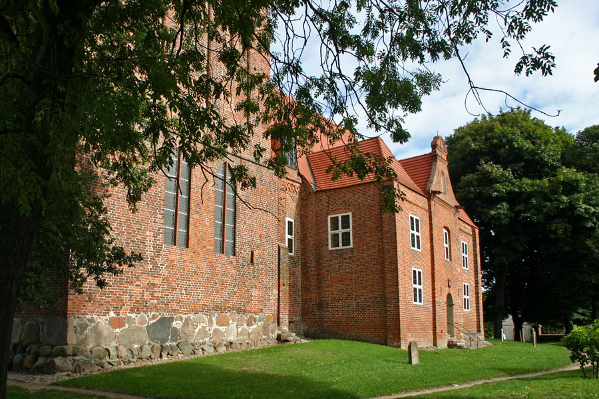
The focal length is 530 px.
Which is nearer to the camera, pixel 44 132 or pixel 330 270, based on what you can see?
pixel 44 132

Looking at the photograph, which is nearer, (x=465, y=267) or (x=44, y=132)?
(x=44, y=132)

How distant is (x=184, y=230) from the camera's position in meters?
16.7

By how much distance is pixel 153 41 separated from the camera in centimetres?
924

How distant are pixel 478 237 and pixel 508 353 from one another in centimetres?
1258

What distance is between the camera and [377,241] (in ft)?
74.4

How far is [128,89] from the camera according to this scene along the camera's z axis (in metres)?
8.03

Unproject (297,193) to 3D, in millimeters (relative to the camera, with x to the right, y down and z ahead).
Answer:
(-76, -258, 24328)

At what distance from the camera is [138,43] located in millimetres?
9328

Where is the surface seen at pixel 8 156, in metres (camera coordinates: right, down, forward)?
(-3.39, -0.50, 6.20)

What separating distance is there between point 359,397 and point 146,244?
7.74 meters

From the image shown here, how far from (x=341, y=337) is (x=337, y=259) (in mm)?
3349

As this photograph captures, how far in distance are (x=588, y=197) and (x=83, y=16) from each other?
3311cm

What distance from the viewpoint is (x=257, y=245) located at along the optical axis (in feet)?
63.8

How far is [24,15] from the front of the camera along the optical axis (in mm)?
7738

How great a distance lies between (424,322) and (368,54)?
54.2 ft

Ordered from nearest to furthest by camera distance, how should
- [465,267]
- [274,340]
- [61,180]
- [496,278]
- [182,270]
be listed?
[61,180] < [182,270] < [274,340] < [465,267] < [496,278]

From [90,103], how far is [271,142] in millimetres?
16646

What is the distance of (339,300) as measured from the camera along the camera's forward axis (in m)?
23.0

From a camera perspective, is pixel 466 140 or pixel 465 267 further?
pixel 466 140

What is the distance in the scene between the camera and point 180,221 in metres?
16.7

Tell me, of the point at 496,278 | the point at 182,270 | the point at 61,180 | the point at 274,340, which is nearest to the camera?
the point at 61,180

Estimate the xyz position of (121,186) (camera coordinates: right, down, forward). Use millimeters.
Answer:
(-4919, -359, 14727)
